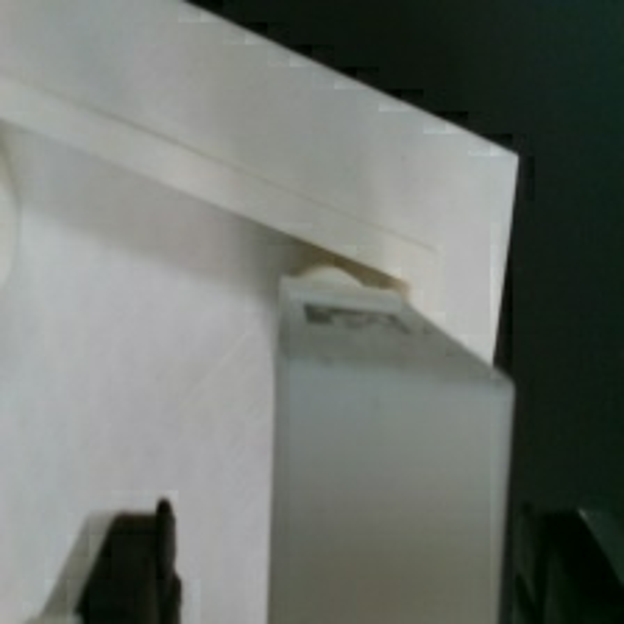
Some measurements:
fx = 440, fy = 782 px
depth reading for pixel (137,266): 14.1 cm
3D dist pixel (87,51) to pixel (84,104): 0.8 cm
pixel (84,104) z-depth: 11.2 cm
